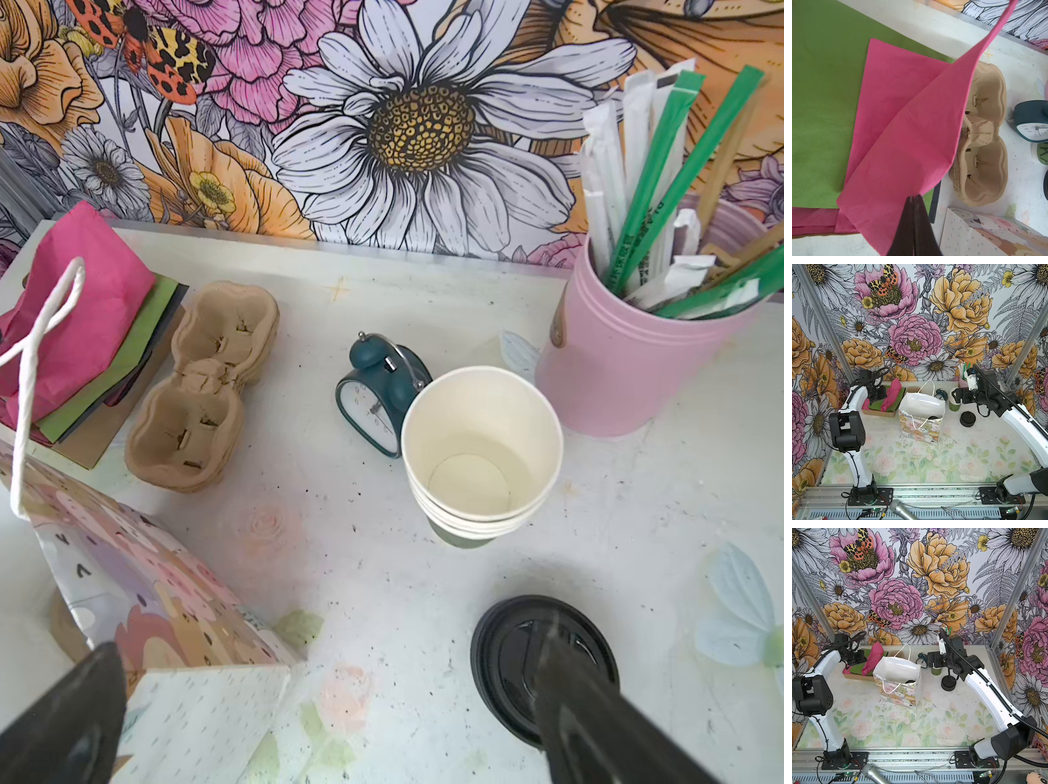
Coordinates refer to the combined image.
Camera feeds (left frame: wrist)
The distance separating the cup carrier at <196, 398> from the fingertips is 37.4 cm.
